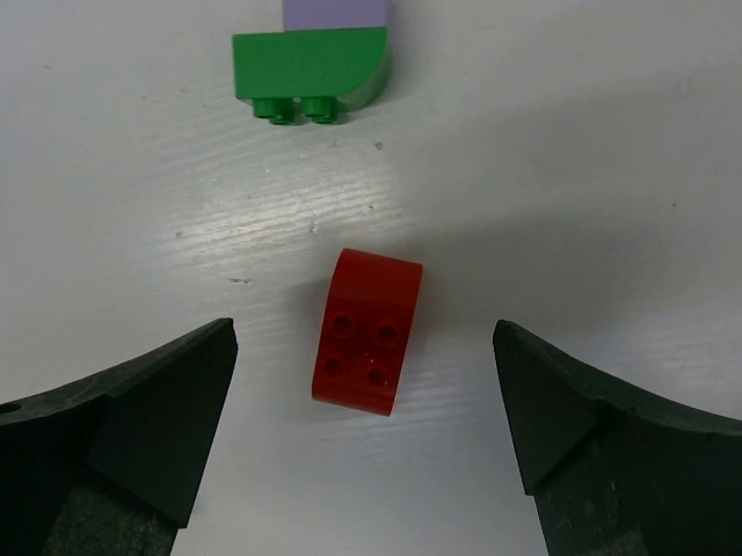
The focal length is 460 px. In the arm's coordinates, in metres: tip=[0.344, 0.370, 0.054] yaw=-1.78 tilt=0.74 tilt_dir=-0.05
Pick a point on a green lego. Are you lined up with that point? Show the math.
Green lego: at (331, 72)
Where the gripper would land, going straight down: (370, 322)
Gap right in the picture ≈ -0.009 m
Gap up in the picture ≈ 0.082 m
Picture right, in the arm's axes = (cos(yaw), sin(yaw)) = (cos(-1.78), sin(-1.78)) = (-0.208, -0.978)
Picture up, in the arm's axes = (-sin(yaw), cos(yaw)) = (0.978, -0.208)
Move = gap right × picture right + gap up × picture up = -0.009 × (-0.208, -0.978) + 0.082 × (0.978, -0.208) = (0.082, -0.008) m
Goal = tip + move = (0.344, 0.370) + (0.082, -0.008) = (0.426, 0.362) m
Length of the move = √(0.082² + (-0.008)²) = 0.082 m
Lined up (within 0.02 m)? 0.082 ≥ 0.02, so no
